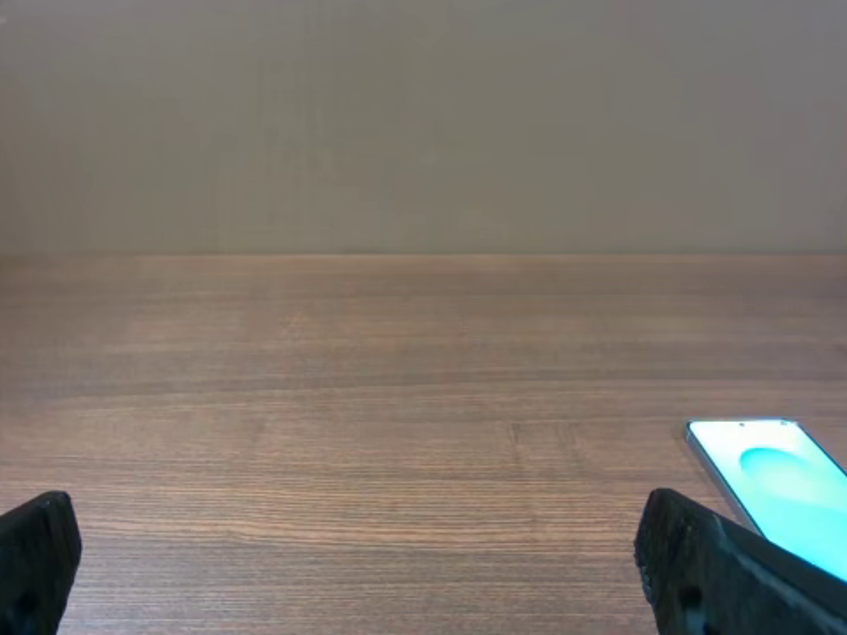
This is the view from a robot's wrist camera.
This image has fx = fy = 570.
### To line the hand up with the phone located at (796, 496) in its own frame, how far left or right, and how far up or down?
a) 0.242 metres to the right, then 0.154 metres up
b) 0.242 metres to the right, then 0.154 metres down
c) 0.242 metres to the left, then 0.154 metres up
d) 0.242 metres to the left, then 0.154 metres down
b) 0.242 metres to the right, then 0.154 metres down

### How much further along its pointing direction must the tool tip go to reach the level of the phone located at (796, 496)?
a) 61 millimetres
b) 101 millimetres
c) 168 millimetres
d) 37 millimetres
c) 168 millimetres

